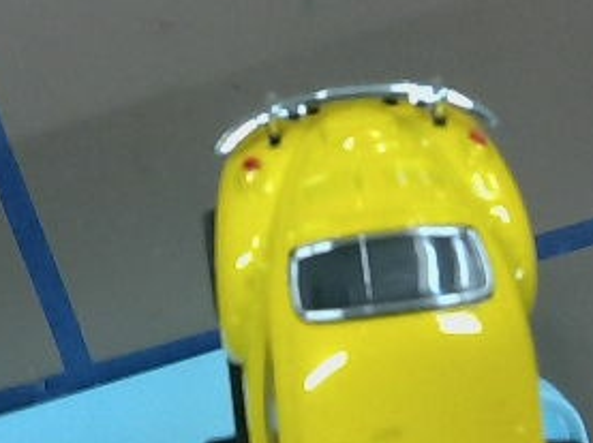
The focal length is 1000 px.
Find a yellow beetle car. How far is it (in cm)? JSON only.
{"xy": [375, 238], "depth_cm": 13.6}
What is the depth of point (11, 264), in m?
0.346
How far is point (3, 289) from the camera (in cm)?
34.8
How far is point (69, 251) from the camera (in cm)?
34.6
